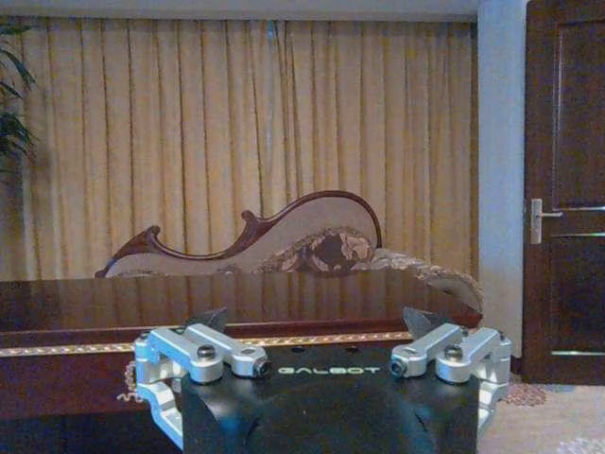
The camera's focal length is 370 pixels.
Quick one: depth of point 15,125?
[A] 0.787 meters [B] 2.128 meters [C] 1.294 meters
[B] 2.128 meters
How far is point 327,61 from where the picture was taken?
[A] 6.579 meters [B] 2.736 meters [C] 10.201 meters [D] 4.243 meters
[B] 2.736 meters
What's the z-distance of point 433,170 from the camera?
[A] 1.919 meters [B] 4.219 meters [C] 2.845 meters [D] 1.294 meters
[C] 2.845 meters
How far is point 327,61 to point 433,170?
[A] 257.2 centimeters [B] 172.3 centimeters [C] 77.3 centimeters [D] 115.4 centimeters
[D] 115.4 centimeters
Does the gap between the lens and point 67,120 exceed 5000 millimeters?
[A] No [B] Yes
[A] No
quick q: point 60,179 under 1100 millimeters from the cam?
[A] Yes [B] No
[B] No
